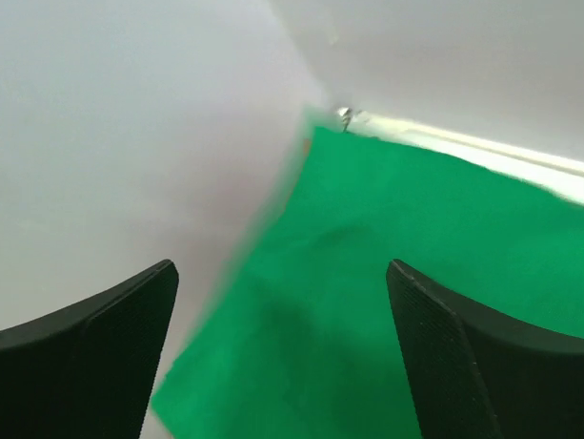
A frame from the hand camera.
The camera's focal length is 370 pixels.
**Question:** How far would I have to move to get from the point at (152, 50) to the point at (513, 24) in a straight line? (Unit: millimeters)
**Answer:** 213 millimeters

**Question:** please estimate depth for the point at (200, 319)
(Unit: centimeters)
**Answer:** 37 centimeters

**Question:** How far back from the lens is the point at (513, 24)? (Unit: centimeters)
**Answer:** 20 centimeters

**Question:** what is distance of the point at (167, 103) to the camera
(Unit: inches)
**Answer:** 10 inches

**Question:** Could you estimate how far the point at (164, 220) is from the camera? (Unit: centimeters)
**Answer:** 29 centimeters

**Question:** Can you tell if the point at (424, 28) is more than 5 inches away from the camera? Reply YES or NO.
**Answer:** YES

